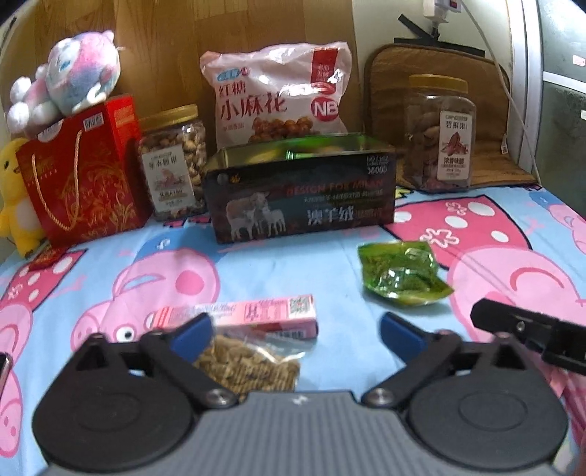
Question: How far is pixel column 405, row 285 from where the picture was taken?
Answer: 20.3 cm

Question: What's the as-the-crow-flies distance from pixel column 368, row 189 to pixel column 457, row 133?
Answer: 18.2 cm

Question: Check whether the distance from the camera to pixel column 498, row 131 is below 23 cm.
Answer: no

